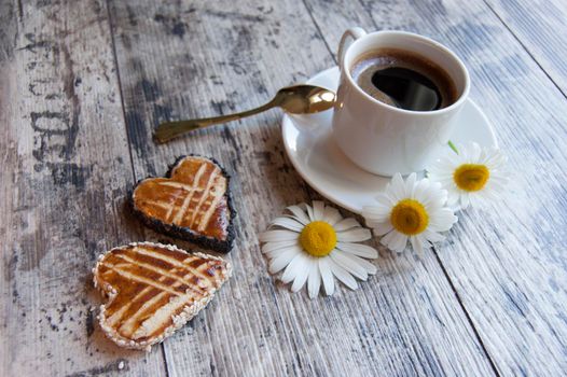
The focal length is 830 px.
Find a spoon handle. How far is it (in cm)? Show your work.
Pixel: (203, 123)
Edges: (154, 135), (276, 103)
Apparent size = √((276 - 154)² + (135 - 103)²) = 126 px
Real size ≈ 7.8 cm
Distance from the camera = focal length × real size / apparent size = 830 × 7.8 / 126 = 51.4 cm
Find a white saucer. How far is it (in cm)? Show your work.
Pixel: (337, 166)
Edges: (288, 155), (493, 136)
Apparent size = √((493 - 288)² + (155 - 136)²) = 206 px
Real size ≈ 12.4 cm
Distance from the camera = focal length × real size / apparent size = 830 × 12.4 / 206 = 50.0 cm
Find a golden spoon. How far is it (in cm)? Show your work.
Pixel: (281, 100)
Edges: (154, 135), (333, 92)
Apparent size = √((333 - 154)² + (135 - 92)²) = 184 px
Real size ≈ 11.4 cm
Distance from the camera = focal length × real size / apparent size = 830 × 11.4 / 184 = 51.4 cm
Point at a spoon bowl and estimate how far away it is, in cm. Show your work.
Pixel: (304, 99)
Edges: (274, 99), (334, 99)
Apparent size = 334 - 274 = 60 px
Real size ≈ 3.7 cm
Distance from the camera = focal length × real size / apparent size = 830 × 3.7 / 60 = 51.2 cm
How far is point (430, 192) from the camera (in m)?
0.463
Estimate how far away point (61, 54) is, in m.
0.559
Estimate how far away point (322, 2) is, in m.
0.620
